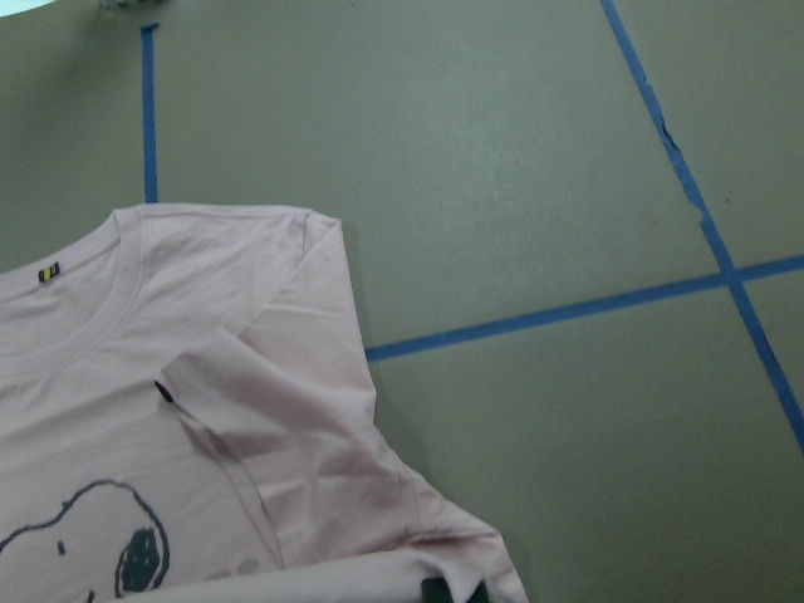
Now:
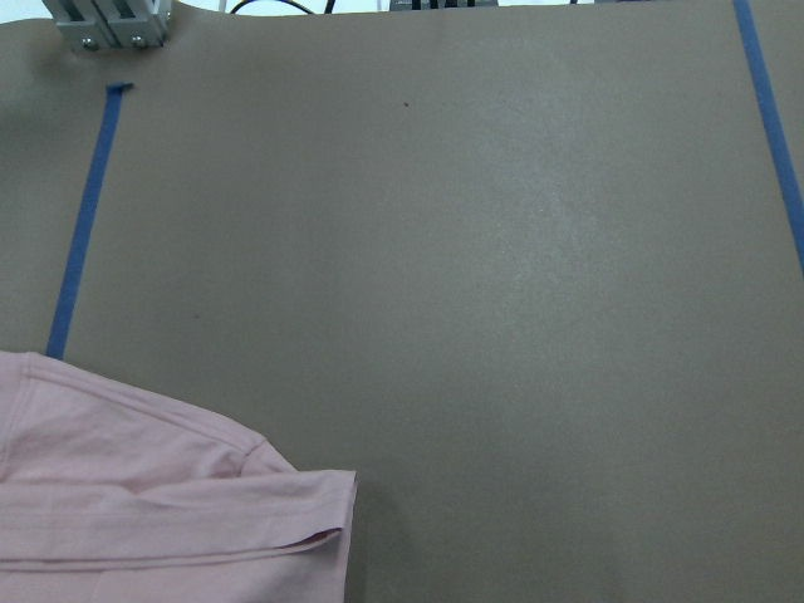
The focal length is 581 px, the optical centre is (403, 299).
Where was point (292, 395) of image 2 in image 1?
[325, 185]
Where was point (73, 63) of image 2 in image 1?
[108, 21]
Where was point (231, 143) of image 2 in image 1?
[240, 48]
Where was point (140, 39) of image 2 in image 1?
out of view
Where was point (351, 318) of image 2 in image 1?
[352, 133]
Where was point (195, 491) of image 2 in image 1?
[278, 250]
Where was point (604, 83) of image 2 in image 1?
out of view
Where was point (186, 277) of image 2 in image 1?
[234, 134]
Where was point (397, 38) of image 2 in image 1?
out of view
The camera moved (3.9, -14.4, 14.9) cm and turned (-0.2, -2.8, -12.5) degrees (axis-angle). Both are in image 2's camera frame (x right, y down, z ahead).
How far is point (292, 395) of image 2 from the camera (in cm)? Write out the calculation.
In image 1: (325, 185)
Lens distortion: small
With the camera's turn undone = (325, 185) rotated by (0.2, 2.8, 12.5) degrees = (380, 172)
Parallax in y = 172 - 395 = -223 px
Pixels from centre = 172 - 299 = -127 px
Depth = (focal length * move down - pixels from centre * move ahead) / parallax = (581 * (-14.4) - (-127) * 14.9) / (-223) = (-8366.4 - (-1892.3)) / (-223) = -6474.1 / (-223) = 29.0 cm
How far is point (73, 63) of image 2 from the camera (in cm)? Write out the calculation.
In image 1: (108, 21)
Lens distortion: small
With the camera's turn undone = (108, 21) rotated by (0.2, 2.8, 12.5) degrees = (208, -29)
Parallax in x = 208 - 73 = 135 px
Pixels from centre = 208 - 403 = -195 px
Depth = (focal length * move right - pixels from centre * move ahead) / parallax = (581 * 3.9 - (-195) * 14.9) / 135 = (2265.9 - (-2905.5)) / 135 = 5171.4 / 135 = 38.3 cm
